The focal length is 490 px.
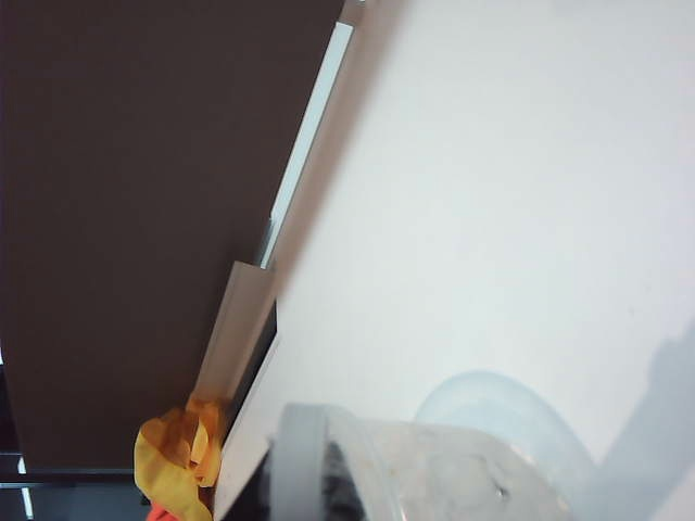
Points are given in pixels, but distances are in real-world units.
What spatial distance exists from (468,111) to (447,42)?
0.061 meters

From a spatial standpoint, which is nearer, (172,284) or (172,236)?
(172,236)

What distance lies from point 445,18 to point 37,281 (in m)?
0.592

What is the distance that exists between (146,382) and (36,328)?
0.211 m

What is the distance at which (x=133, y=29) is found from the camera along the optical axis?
1.394 ft

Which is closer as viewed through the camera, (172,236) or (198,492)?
(172,236)

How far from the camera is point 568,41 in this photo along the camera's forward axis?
0.668 feet

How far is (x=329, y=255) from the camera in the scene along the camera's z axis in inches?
17.66

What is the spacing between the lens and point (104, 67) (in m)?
0.445

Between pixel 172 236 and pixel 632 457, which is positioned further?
pixel 172 236

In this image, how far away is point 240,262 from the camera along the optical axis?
66.4 cm

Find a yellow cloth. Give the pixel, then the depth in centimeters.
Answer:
[174, 450], 84.7 centimeters

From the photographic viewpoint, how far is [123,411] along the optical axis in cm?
92.0

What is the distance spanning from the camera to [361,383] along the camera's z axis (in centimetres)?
34.2

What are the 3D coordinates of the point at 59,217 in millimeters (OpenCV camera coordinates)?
(-334, -47, 564)

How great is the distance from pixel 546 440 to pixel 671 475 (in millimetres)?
47

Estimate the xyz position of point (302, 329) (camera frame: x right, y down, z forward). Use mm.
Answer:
(-51, 70, 490)

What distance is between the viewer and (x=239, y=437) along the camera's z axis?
69.3 centimetres
